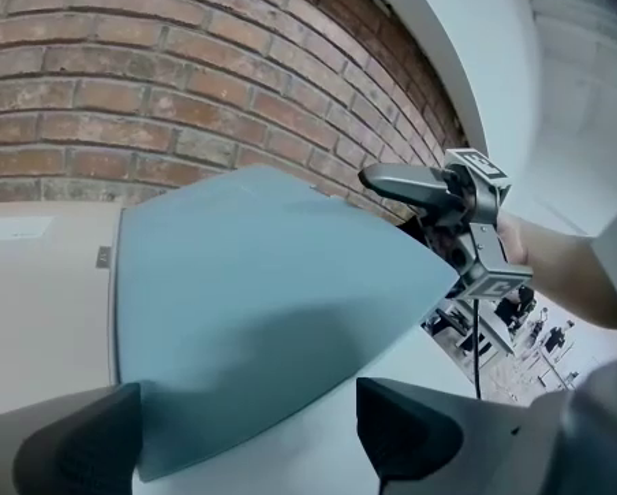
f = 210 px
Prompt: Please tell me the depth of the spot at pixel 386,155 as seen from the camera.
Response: I'd say 26.3 inches.

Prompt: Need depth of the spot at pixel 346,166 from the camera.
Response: Its depth is about 23.2 inches.

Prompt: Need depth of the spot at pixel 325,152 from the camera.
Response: Estimated at 20.7 inches.

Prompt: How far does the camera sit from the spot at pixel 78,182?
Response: 8.7 inches.

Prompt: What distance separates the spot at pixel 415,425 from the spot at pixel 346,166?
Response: Estimated: 24.2 inches.

